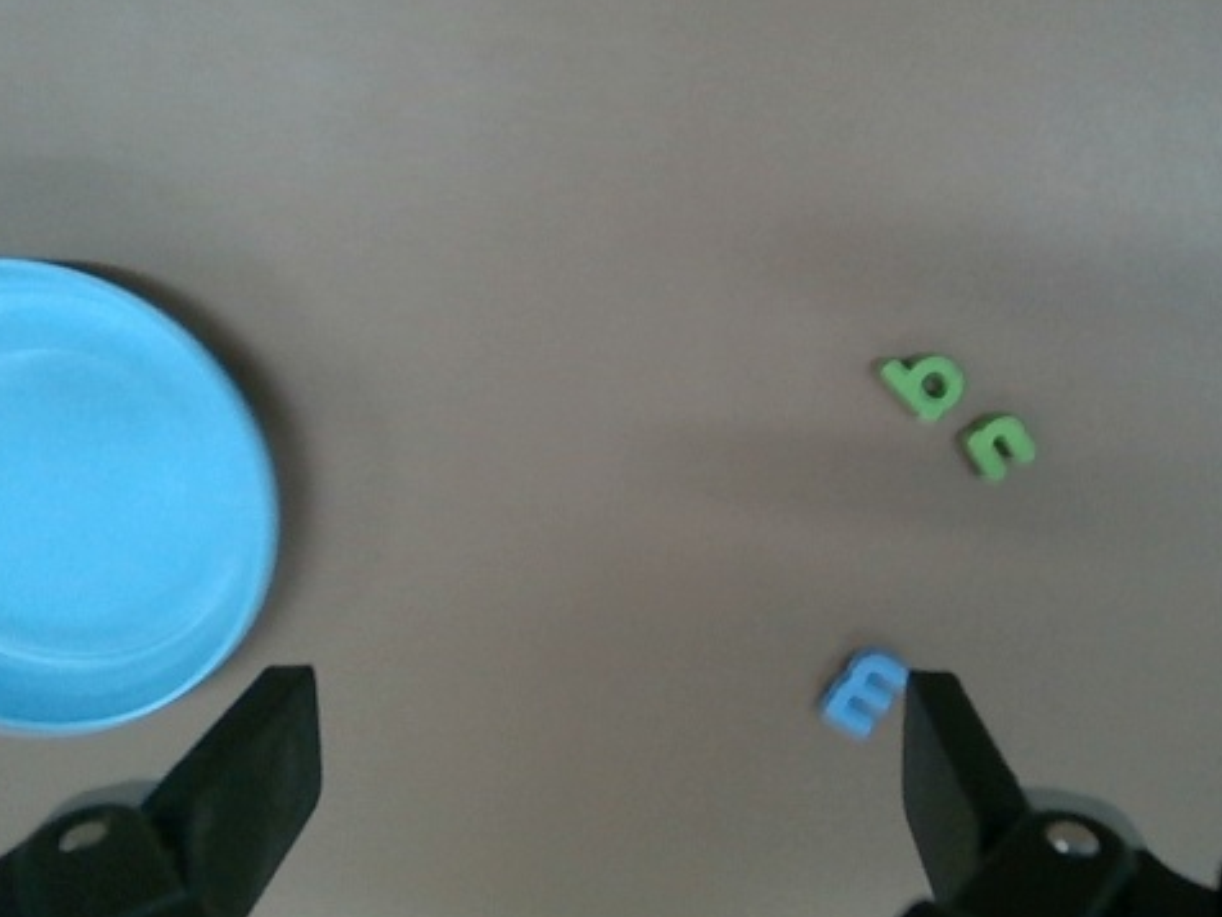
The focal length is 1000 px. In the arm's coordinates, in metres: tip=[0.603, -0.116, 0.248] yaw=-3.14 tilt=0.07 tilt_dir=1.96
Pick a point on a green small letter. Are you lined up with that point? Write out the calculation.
Green small letter: pixel (930, 384)
Where the gripper would land: (631, 404)
Error right in the image ≈ 0.125 m
Error up in the image ≈ 0.007 m
Image right, in the arm's axes = (cos(yaw), sin(yaw)) = (cos(-3.14), sin(-3.14)) = (-1.000, -0.002)
Image up, in the arm's axes = (-sin(yaw), cos(yaw)) = (0.002, -1.000)
Move = error right * image right + error up * image up = 0.125 * (-1.000, -0.002) + 0.007 * (0.002, -1.000) = (-0.125, -0.007) m
Target = tip + move = (0.603, -0.116) + (-0.125, -0.007) = (0.478, -0.123) m
Distance to move = sqrt((-0.125)^2 + (-0.007)^2) = 0.125 m
Lined up (within 0.02 m)? 0.125 >= 0.02, so no
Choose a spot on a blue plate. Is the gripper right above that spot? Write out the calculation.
Blue plate: pixel (62, 491)
Where the gripper would land: (631, 404)
Error right in the image ≈ -0.239 m
Error up in the image ≈ -0.032 m
Image right, in the arm's axes = (cos(yaw), sin(yaw)) = (cos(-3.14), sin(-3.14)) = (-1.000, -0.002)
Image up, in the arm's axes = (-sin(yaw), cos(yaw)) = (0.002, -1.000)
Move = error right * image right + error up * image up = -0.239 * (-1.000, -0.002) + (-0.032) * (0.002, -1.000) = (0.239, 0.032) m
Target = tip + move = (0.603, -0.116) + (0.239, 0.032) = (0.842, -0.084) m
Distance to move = sqrt(0.239^2 + 0.032^2) = 0.241 m
Lined up (within 0.02 m)? 0.241 >= 0.02, so no
